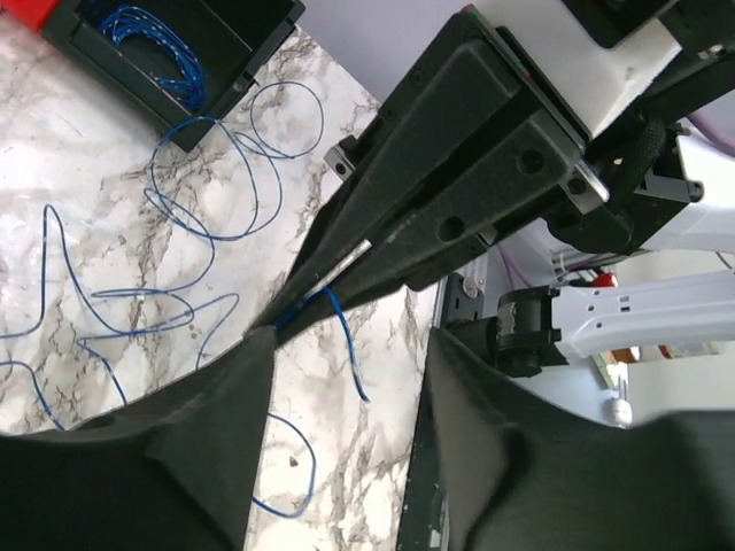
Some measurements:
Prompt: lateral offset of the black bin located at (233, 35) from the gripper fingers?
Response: Left 133 mm

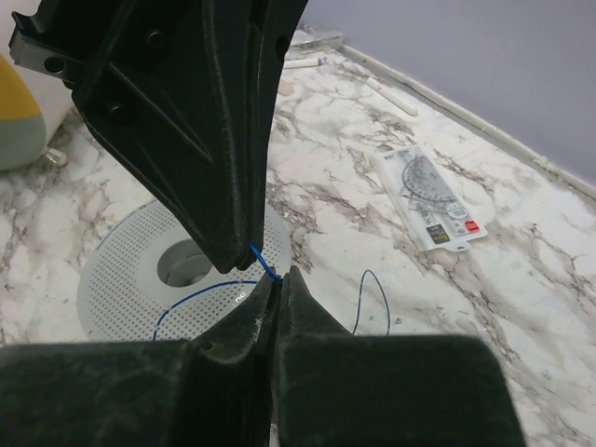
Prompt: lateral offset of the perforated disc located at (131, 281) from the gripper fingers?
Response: Left 148 mm

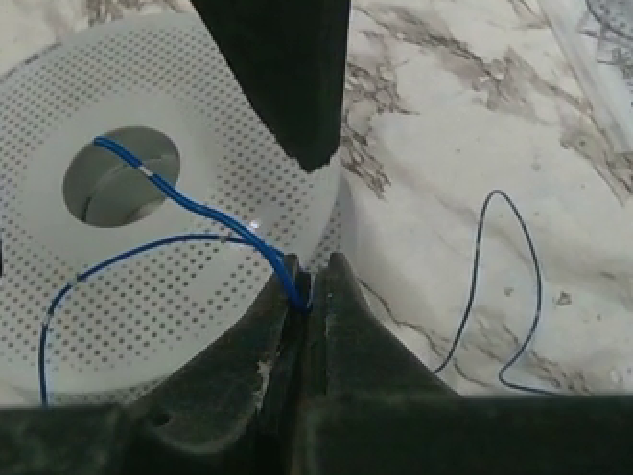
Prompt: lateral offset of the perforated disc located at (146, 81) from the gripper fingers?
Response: Left 93 mm

